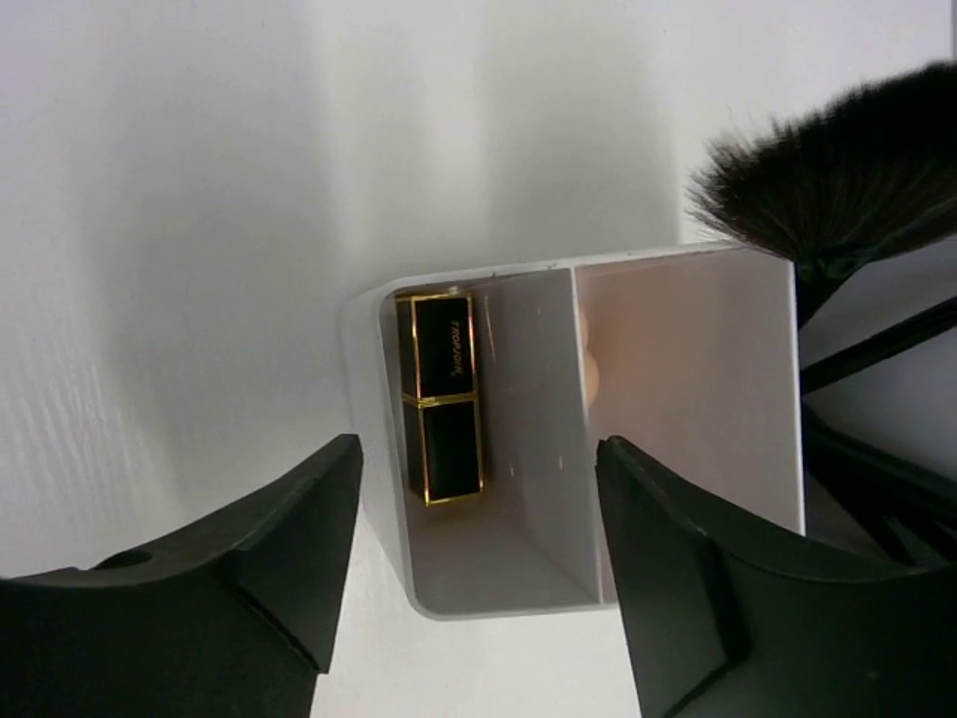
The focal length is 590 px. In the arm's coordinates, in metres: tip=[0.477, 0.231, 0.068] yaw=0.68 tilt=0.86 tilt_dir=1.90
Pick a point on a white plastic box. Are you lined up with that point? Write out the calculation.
White plastic box: pixel (688, 373)
Spot straight below the gripper: (411, 417)
Gap right in the picture ≈ 0.074 m
Gap up in the picture ≈ 0.017 m
Picture right, in the arm's axes = (cos(yaw), sin(yaw)) = (cos(0.68), sin(0.68)) = (0.778, 0.629)
Picture up, in the arm's axes = (-sin(yaw), cos(yaw)) = (-0.629, 0.778)
Move = gap right × picture right + gap up × picture up = 0.074 × (0.778, 0.629) + 0.017 × (-0.629, 0.778) = (0.047, 0.060) m
Target = tip + move = (0.477, 0.231) + (0.047, 0.060) = (0.524, 0.291) m
Length of the move = √(0.047² + 0.060²) = 0.076 m
Lined up (within 0.02 m)? 0.076 ≥ 0.02, so no
